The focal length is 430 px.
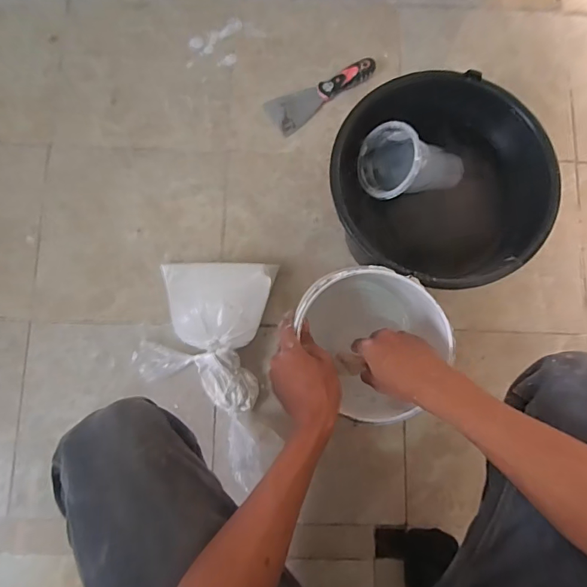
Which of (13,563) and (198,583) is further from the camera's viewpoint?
(13,563)

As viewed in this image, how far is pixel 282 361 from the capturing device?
0.469 meters

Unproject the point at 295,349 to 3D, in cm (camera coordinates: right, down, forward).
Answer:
(0.1, 6.3, 47.1)

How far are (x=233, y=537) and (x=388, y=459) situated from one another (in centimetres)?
36.1

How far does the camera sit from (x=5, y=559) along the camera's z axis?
0.585m

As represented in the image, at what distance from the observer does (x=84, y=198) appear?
0.697m

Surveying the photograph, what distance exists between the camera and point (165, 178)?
716 millimetres

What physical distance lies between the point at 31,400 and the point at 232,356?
0.317m

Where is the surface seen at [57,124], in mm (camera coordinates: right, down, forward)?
(-392, -276, 713)

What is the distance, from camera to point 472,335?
69.9cm

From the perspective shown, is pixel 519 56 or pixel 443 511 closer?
pixel 443 511

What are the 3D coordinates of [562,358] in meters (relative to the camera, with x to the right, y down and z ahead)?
(0.264, 0.065, 0.429)

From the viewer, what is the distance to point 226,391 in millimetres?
625

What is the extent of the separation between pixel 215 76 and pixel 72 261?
15.43 inches

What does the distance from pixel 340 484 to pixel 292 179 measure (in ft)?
1.625

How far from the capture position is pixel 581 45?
0.795 m

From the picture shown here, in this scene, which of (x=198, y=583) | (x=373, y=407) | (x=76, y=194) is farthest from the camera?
(x=76, y=194)

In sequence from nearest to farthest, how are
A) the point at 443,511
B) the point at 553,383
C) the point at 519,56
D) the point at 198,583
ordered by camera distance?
the point at 198,583
the point at 553,383
the point at 443,511
the point at 519,56

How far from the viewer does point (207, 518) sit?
369 millimetres

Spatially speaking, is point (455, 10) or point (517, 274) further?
point (455, 10)

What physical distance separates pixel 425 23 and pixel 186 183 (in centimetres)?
52.6

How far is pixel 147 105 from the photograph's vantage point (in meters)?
0.733

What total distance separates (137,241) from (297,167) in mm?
294
